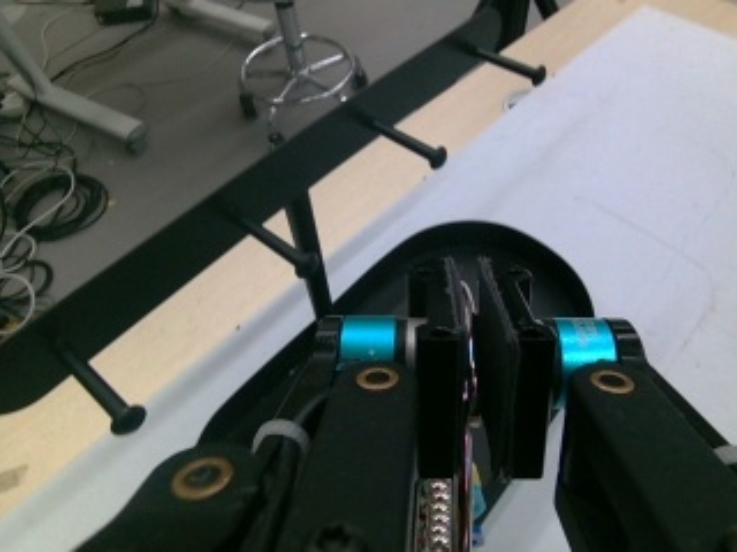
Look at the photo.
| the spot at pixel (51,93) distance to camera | 1598 millimetres |
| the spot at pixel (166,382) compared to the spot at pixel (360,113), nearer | The spot at pixel (360,113) |
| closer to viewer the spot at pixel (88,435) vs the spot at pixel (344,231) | The spot at pixel (88,435) |
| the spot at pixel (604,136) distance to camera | 444 millimetres |
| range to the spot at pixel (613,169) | 422 millimetres |
